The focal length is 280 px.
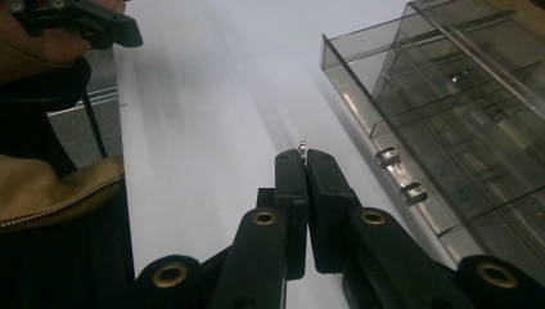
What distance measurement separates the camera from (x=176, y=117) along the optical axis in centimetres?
28.9

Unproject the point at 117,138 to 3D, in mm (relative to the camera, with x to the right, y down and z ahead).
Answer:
(-594, -61, 1070)

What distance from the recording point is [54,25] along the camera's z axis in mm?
184

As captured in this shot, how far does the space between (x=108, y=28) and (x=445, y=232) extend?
0.240 metres

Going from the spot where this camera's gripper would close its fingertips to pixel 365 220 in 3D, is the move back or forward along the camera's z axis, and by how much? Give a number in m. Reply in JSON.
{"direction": "back", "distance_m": 0.045}

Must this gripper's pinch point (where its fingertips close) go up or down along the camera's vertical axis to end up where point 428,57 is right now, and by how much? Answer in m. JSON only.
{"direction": "up", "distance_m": 0.079}

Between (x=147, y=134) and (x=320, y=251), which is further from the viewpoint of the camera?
(x=147, y=134)

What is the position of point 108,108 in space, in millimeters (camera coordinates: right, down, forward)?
(-679, -189, 1154)

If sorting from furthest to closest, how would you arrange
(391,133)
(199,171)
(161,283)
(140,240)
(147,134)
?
(147,134) > (199,171) > (140,240) > (391,133) > (161,283)

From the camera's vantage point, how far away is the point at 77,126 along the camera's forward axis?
1.145 m

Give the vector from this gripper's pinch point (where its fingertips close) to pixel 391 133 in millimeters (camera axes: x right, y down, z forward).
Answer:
(60, -19, 49)

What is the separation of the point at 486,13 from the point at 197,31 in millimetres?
310

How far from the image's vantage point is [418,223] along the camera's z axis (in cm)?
22.8

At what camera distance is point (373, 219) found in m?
0.070

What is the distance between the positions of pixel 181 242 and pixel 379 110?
6.89 inches

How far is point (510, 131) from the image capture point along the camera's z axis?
17.4cm

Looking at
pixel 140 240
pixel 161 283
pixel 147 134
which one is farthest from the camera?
pixel 147 134

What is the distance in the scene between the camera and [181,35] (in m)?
0.362

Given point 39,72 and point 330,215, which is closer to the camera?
point 330,215

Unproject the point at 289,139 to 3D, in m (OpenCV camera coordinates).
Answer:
(0.017, -0.014, 0.274)

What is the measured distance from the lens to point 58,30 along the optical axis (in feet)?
0.893

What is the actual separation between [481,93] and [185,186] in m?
0.233

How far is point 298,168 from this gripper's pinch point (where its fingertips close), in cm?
1.9

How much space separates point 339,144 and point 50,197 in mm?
273

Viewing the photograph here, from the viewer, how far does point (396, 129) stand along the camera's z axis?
157 mm

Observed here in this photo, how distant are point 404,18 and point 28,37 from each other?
330 millimetres

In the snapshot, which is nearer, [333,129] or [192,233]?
[192,233]
